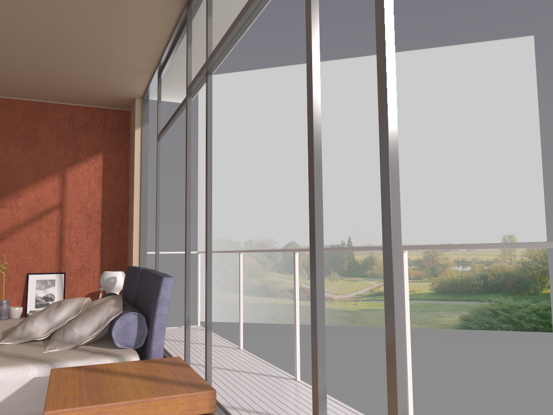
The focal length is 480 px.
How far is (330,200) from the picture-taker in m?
22.8

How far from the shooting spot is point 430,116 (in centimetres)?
2182

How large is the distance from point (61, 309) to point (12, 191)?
4199 mm

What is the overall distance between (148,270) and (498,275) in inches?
803

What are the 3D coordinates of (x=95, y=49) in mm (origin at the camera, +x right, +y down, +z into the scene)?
(-1864, -1625, 4943)

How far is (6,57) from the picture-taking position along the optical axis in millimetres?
5092

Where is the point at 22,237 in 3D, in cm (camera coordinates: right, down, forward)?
(-334, 39, 630)

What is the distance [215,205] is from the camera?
24429 mm

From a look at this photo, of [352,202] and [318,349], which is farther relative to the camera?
[352,202]

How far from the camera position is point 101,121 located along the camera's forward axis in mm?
6828

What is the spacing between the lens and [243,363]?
4278mm

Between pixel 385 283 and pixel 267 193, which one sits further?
pixel 267 193

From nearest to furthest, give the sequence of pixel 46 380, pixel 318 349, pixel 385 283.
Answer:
pixel 385 283
pixel 318 349
pixel 46 380

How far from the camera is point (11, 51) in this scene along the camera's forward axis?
4959 millimetres

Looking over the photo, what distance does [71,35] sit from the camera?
4620 mm

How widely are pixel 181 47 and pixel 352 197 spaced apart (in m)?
18.2

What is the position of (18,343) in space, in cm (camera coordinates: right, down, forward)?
(-142, 75, 265)

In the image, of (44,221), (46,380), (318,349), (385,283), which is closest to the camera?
(385,283)

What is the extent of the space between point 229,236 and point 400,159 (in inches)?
359

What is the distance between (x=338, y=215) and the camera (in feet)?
74.2

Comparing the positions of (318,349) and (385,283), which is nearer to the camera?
(385,283)

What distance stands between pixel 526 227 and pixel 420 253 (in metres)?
4.46

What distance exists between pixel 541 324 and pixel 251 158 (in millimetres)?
14874
